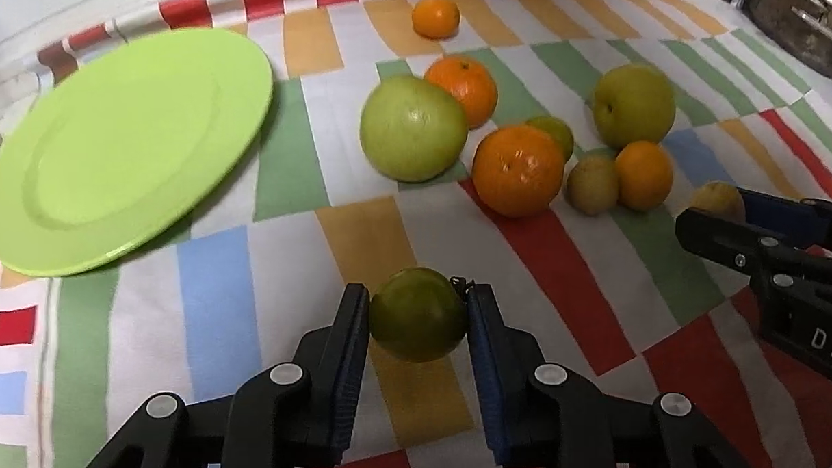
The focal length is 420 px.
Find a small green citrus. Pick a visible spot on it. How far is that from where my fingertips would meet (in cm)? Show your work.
Where the fingertips would meet: at (416, 299), depth: about 13.1 cm
Small green citrus: at (419, 323), depth: about 10.5 cm
Forward = object depth - fingertip depth = 10.5 - 13.1 = -2.6 cm
Right of the fingertips: about 0.1 cm
Down from the fingertips: about 0.0 cm
Straight-line distance = sqrt(forward^2 + right^2 + down^2) = sqrt((-2.6)^2 + 0.1^2 + 0.0^2) = 2.6 cm
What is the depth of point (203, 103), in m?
0.236
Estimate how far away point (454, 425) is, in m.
0.129
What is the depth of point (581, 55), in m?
0.296
